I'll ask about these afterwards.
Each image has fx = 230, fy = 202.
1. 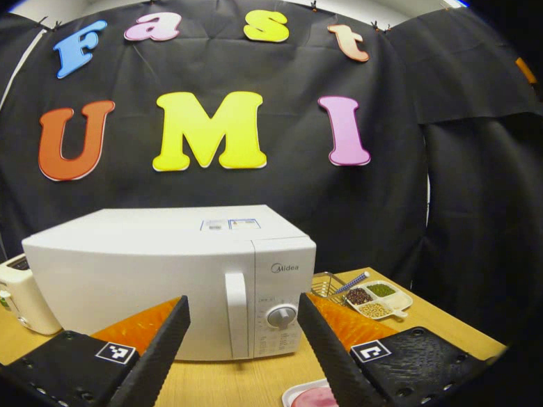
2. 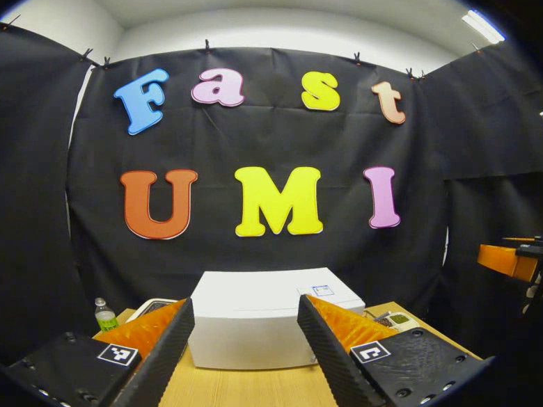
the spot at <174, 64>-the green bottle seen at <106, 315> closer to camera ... green bottle seen at <106, 315>
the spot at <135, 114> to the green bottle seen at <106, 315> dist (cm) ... 82
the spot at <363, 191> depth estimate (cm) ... 88
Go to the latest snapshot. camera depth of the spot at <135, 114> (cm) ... 71
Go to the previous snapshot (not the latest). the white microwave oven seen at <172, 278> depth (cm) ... 21
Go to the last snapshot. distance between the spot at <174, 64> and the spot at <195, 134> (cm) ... 44
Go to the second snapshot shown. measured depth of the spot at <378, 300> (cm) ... 86
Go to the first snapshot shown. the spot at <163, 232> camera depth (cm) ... 26
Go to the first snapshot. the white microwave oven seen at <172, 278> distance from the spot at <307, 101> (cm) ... 73
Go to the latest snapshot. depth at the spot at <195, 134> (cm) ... 78
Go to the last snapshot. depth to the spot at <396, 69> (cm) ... 94
